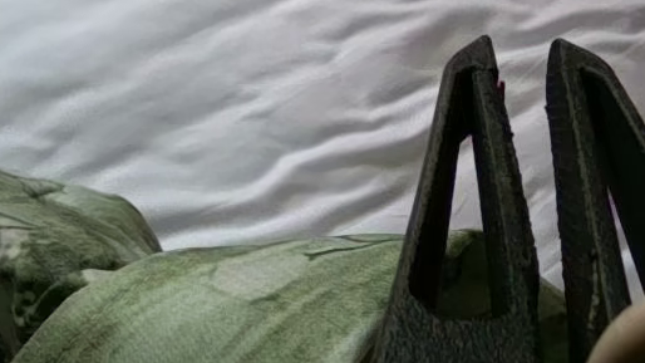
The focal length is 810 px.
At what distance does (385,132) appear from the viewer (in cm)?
59.0

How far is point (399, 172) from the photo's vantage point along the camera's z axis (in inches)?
22.77

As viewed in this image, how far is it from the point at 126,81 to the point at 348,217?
0.193m

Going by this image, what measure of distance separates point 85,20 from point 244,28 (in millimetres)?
116

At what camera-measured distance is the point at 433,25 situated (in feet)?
2.040

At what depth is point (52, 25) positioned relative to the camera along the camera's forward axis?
2.082 feet

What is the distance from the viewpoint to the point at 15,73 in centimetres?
62.1

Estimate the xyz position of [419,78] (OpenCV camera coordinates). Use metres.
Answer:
(0.074, -0.078, 0.605)

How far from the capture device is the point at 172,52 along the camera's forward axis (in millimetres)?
623

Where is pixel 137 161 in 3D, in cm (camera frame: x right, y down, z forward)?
(-12.5, -1.6, 59.3)

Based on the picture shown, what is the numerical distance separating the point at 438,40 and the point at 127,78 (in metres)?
0.231

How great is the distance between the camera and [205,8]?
63.7 centimetres

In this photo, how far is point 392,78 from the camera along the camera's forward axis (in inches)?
23.87

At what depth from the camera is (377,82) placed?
60.6 cm

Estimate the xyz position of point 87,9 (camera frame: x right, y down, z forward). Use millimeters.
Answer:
(-175, -131, 639)
